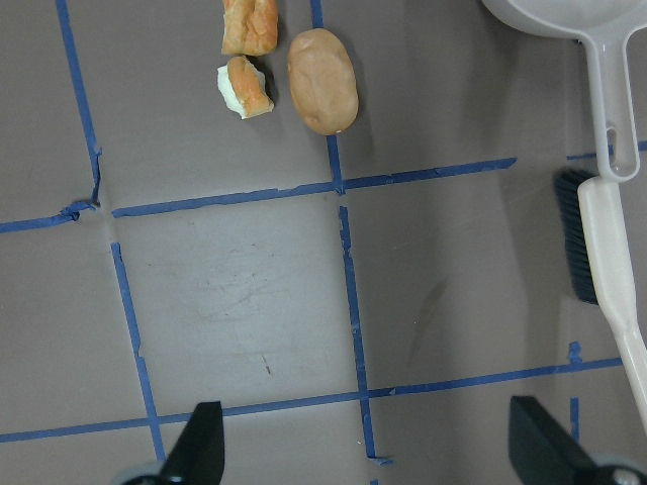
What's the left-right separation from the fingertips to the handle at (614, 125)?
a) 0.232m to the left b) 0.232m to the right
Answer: b) 0.232m to the right
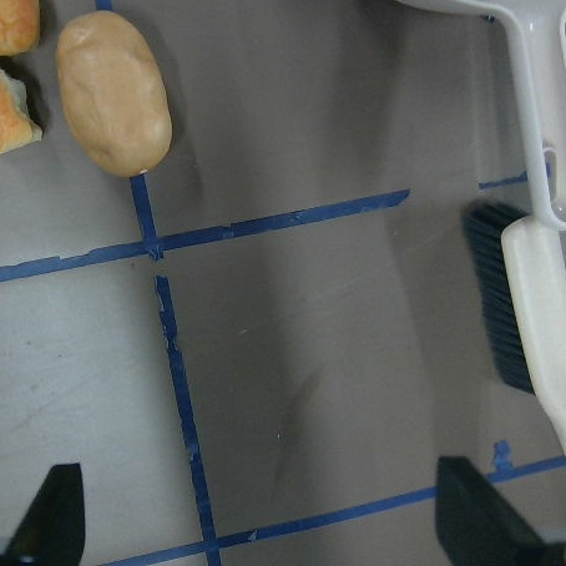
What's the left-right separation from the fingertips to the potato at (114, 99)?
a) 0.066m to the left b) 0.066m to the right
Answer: a) 0.066m to the left
